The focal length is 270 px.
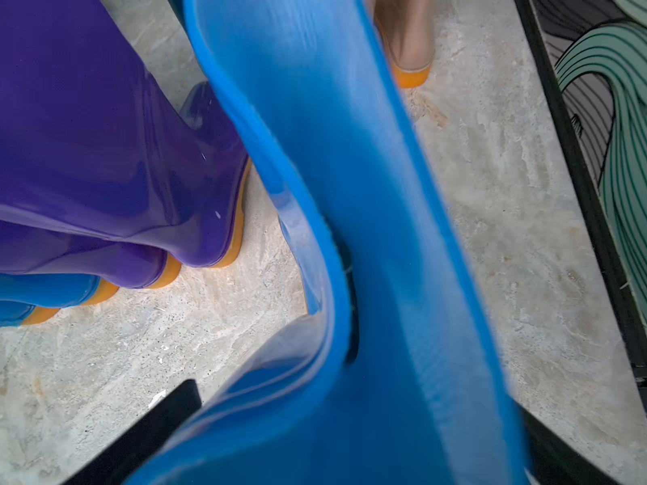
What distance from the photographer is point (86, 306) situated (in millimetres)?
330

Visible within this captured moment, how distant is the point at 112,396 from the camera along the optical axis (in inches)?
11.79

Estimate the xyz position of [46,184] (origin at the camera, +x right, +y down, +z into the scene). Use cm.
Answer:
(-12.8, -2.5, 12.9)

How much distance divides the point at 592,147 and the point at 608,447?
338mm

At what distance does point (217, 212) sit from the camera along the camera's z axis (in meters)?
0.288

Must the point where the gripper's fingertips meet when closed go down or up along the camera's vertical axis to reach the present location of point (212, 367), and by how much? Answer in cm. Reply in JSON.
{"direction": "down", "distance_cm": 7.6}

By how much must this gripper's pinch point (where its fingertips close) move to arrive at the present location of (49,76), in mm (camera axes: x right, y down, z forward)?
(-130, -122, 33)

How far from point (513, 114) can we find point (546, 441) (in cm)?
41.8

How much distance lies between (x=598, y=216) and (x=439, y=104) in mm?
241

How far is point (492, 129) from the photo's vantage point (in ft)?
1.183

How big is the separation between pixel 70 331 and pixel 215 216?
221 mm

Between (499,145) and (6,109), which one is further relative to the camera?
(499,145)

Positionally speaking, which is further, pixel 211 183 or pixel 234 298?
pixel 234 298

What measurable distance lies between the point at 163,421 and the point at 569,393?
361 millimetres

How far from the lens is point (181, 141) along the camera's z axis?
0.242 meters

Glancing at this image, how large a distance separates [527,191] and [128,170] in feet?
1.348

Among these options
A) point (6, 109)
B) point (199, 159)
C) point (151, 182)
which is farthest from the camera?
point (199, 159)

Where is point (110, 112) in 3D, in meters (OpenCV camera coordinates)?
(-0.126, -0.071, 0.163)

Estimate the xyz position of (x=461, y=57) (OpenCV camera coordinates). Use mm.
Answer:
(204, -254, 394)

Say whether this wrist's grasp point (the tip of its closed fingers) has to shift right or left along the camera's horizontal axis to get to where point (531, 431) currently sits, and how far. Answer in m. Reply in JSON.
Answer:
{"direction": "right", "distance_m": 0.051}

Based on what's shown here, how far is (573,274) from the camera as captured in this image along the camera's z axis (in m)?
0.302

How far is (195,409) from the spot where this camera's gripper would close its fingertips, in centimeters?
4.9

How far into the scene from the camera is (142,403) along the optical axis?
29.5 centimetres

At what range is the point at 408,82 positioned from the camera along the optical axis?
0.375m

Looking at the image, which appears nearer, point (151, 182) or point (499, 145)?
point (151, 182)

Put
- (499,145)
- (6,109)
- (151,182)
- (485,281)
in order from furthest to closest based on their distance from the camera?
(499,145) > (485,281) > (151,182) > (6,109)

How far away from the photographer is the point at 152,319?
0.319 meters
